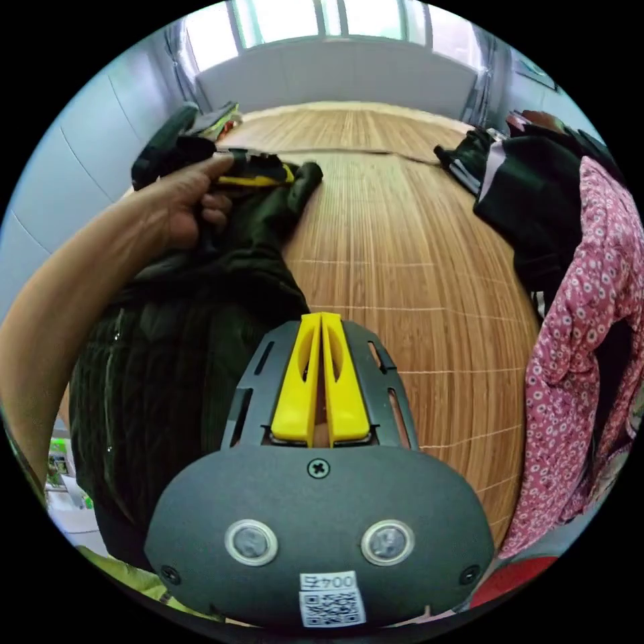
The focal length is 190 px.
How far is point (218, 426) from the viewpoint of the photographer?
0.401ft

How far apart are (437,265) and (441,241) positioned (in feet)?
0.14

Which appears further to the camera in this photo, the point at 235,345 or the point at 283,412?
the point at 235,345

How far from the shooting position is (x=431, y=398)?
5.10 inches

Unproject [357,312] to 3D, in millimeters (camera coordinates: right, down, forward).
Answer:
(28, -14, 158)

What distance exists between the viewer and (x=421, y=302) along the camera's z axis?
0.510ft

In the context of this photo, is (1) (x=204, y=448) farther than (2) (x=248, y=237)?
No

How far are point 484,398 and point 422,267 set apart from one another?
13.8 centimetres

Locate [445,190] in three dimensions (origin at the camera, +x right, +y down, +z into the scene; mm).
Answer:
(190, -218, 209)

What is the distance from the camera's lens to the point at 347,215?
0.643 feet

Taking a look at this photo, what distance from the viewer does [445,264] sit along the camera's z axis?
0.546 ft

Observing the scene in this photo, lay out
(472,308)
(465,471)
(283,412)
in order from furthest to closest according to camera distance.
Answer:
(472,308) → (465,471) → (283,412)

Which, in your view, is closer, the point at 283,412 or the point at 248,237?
the point at 283,412

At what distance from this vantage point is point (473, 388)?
127mm

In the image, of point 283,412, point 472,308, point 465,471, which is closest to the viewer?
point 283,412

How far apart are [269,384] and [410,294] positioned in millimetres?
143

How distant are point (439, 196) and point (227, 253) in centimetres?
29.3

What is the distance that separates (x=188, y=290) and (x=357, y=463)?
0.661 ft

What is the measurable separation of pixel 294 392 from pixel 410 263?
6.47 inches

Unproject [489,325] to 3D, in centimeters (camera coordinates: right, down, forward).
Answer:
(16.4, -0.4, 14.4)

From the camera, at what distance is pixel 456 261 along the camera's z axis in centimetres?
16.7

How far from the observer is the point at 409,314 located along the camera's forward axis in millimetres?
153

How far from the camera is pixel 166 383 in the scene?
5.25 inches
